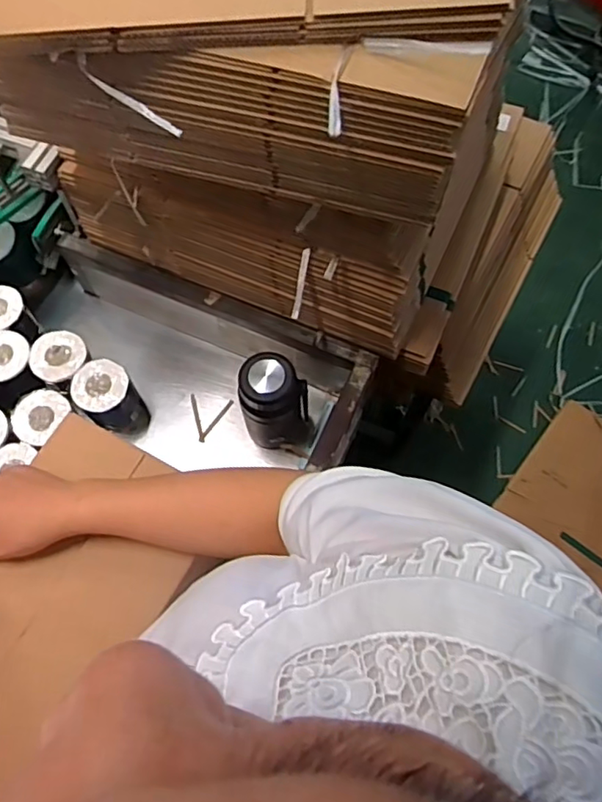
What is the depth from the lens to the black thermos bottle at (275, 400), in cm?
95.6
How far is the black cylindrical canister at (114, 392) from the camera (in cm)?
103.3
